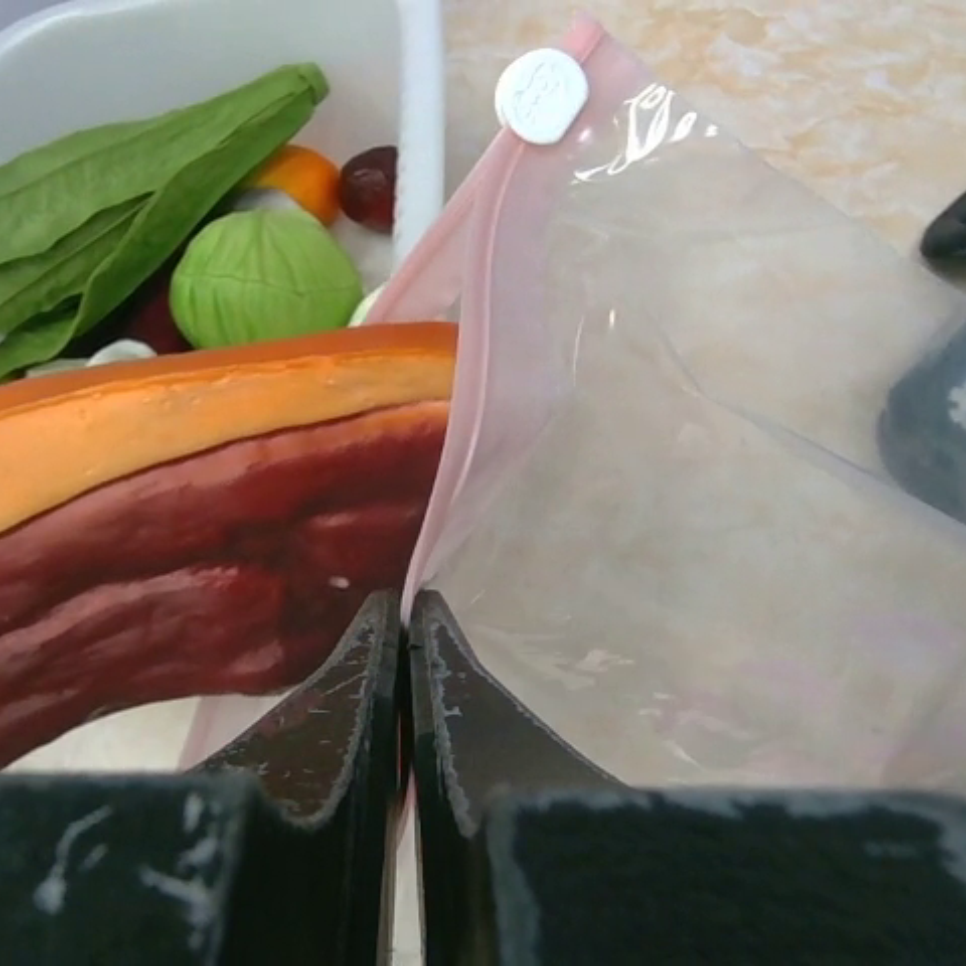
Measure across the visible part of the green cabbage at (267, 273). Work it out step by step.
Real span ≈ 9.3 cm
Opposite edges: (171, 288), (352, 260)
Span in pixels = √((352 - 171)² + (288 - 260)²) = 183 px
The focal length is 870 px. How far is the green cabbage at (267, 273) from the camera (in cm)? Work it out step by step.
Depth = focal length × real span / span in pixels = 870 × 9.3 / 183 = 44.2 cm
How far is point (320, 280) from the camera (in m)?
0.438
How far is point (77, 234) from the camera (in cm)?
44.2
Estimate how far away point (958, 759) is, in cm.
31.3
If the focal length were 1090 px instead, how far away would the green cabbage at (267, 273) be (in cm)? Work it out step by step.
Depth = focal length × real span / span in pixels = 1090 × 9.3 / 183 = 55.4 cm
